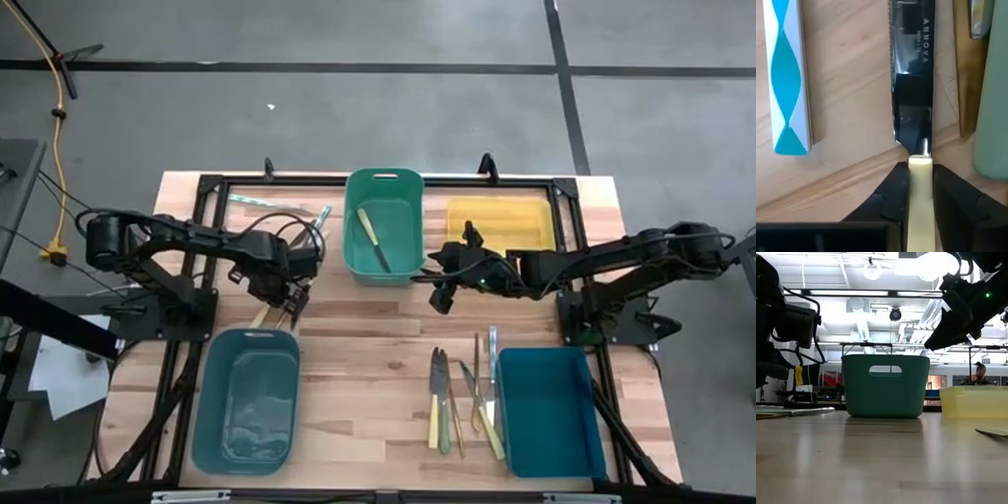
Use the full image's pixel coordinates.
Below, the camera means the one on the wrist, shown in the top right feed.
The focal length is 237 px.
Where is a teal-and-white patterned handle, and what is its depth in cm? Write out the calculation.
Position in the image: (786, 73)
Edges: (768, 78), (805, 76)
Size in pixels = sqrt((805 - 768)**2 + (78 - 76)**2) = 37 px
True size ~ 1.3 cm
Distance = focal length * true size / size in pixels = 237 * 1.3 / 37 = 8.3 cm
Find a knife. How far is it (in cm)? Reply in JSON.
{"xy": [912, 73], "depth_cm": 8.3}
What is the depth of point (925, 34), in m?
0.078
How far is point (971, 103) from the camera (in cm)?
8.9
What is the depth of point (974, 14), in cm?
7.6
